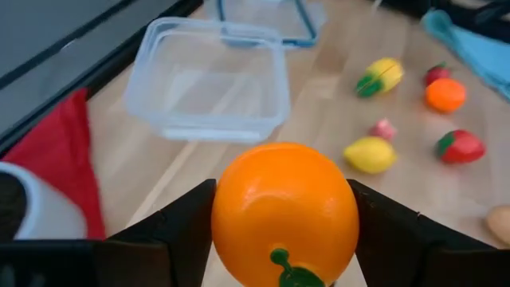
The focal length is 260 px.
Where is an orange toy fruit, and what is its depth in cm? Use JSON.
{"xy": [285, 223], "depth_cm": 7.7}
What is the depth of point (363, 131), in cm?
35.9
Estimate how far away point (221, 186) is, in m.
0.09
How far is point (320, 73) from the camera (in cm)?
41.5
